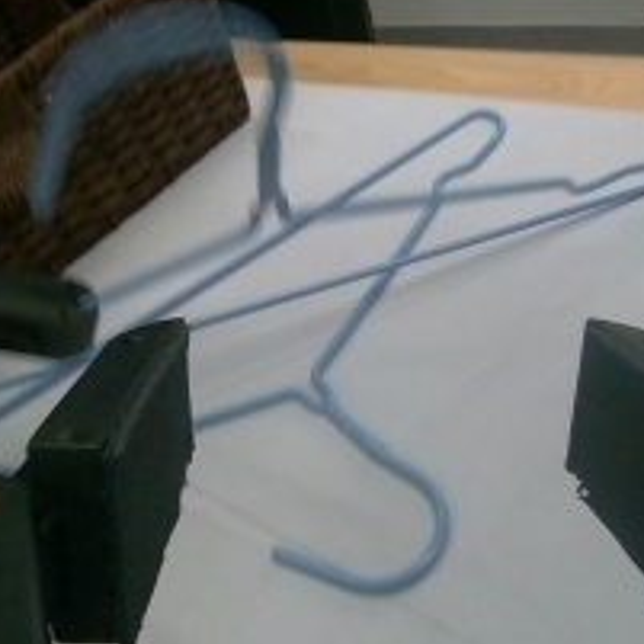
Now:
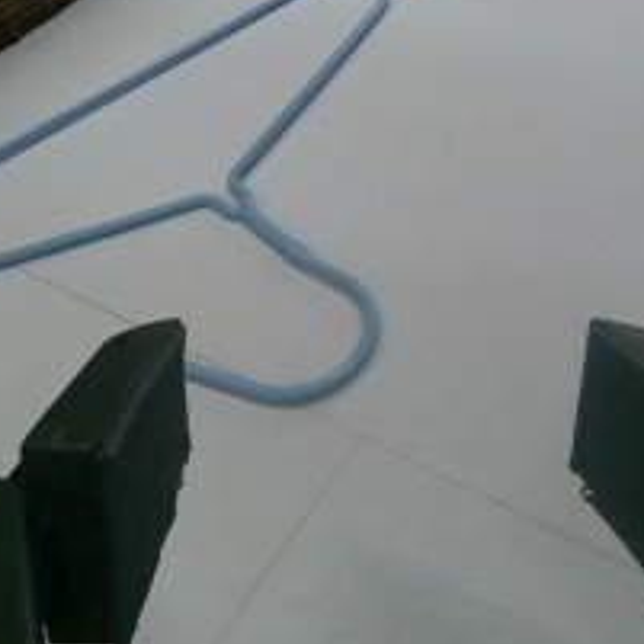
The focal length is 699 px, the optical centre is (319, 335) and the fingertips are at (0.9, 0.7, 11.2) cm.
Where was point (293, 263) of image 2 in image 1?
[370, 456]
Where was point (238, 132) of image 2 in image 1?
[319, 331]
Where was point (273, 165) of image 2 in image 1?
[350, 360]
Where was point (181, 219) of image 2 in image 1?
[272, 410]
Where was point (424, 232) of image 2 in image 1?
[483, 428]
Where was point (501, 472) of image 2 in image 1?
out of view
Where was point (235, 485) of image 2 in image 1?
out of view
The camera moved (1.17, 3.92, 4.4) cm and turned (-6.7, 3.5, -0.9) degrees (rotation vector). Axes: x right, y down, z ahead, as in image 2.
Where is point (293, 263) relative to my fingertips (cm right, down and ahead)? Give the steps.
In image 1: (370, 456)
Lens distortion: small
Corrected for the turn = (370, 456) rotated by (6.7, -3.5, 0.9) degrees = (326, 373)
Parallax in y = 373 - 263 = 110 px
Pixels from centre = 373 - 335 = 38 px
Depth = (focal length × move down - pixels from centre × move ahead) / parallax = (699 × 3.92 - 38 × 4.4) / 110 = (2740.08 - 167.2) / 110 = 2572.88 / 110 = 23.4 cm
Right of the camera = (x - centre x) × depth / focal length = (293 - 319) × 23.4 / 699 = -0.9 cm
Down from the camera = (y - centre y) × depth / focal length = (263 - 335) × 23.4 / 699 = -2.4 cm
From the fingertips = (right, down, depth) - fingertips = (-0.9, -2.4, 23.4) - (0.9, 0.7, 11.2) = (-1.8, -3.1, 12.2) cm
Would the fingertips close on that exact spot? no
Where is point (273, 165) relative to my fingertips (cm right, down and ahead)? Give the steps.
In image 1: (350, 360)
Lens distortion: small
Corrected for the turn = (350, 360) rotated by (6.7, -3.5, 0.9) degrees = (308, 278)
Parallax in y = 278 - 165 = 113 px
Pixels from centre = 278 - 335 = -57 px
Depth = (focal length × move down - pixels from centre × move ahead) / parallax = (699 × 3.92 - (-57) × 4.4) / 113 = (2740.08 - (-250.8)) / 113 = 2990.88 / 113 = 26.5 cm
Right of the camera = (x - centre x) × depth / focal length = (273 - 319) × 26.5 / 699 = -1.7 cm
Down from the camera = (y - centre y) × depth / focal length = (165 - 335) × 26.5 / 699 = -6.4 cm
From the fingertips = (right, down, depth) - fingertips = (-1.7, -6.4, 26.5) - (0.9, 0.7, 11.2) = (-2.6, -7.1, 15.3) cm
Would the fingertips close on that exact spot? no
